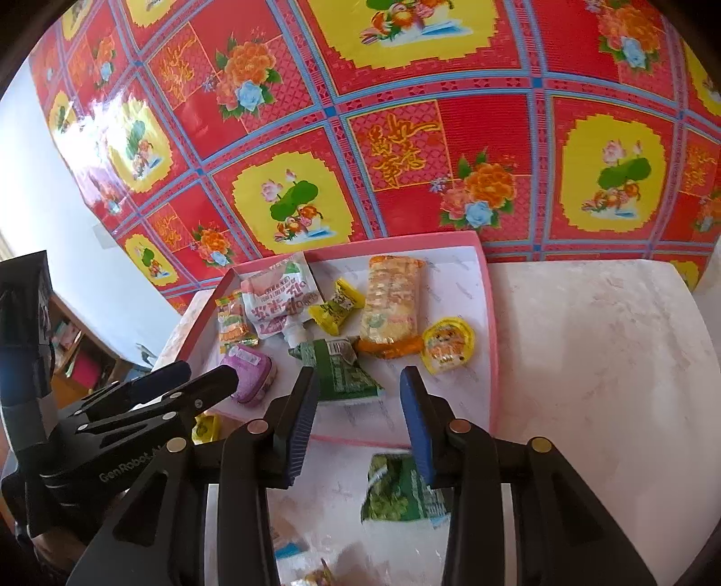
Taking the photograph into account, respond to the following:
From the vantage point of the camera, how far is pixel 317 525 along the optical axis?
12.9 cm

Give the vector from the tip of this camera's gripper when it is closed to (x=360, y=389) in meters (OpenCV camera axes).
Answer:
(-0.002, 0.016, 0.032)

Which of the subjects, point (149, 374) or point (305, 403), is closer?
point (305, 403)

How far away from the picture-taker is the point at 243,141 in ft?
0.617

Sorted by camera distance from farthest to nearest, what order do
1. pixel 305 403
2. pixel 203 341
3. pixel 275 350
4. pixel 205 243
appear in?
pixel 205 243 → pixel 203 341 → pixel 275 350 → pixel 305 403

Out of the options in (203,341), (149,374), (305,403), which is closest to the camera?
(305,403)

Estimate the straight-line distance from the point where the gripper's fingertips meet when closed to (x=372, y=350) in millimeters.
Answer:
61

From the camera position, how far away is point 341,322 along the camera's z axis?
222 millimetres

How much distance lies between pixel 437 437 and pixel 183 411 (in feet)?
0.367

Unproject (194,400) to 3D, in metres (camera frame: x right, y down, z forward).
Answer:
(-0.087, 0.051, 0.119)

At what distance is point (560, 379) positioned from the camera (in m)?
0.141

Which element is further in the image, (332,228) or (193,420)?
(332,228)

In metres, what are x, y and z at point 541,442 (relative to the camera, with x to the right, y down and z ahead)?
(0.055, 0.043, 0.063)

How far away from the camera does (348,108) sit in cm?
15.9

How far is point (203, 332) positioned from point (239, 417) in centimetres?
12.2

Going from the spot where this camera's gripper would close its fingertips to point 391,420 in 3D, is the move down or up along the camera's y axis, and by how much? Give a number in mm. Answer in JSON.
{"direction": "down", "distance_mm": 39}

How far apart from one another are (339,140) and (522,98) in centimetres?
13.6

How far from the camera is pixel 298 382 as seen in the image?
0.339ft

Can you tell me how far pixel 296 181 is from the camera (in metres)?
0.214

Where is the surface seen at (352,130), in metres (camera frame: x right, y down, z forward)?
(-0.006, -0.124, 0.172)

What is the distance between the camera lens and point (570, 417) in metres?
0.123

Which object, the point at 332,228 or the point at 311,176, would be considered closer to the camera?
the point at 311,176

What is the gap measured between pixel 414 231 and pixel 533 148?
4.86 inches

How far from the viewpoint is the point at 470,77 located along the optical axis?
122 millimetres

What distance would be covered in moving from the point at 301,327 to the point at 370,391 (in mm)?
90

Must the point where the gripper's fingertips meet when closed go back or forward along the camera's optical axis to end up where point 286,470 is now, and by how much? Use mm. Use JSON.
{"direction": "back", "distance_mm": 65}

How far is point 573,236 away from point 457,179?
12.0 centimetres
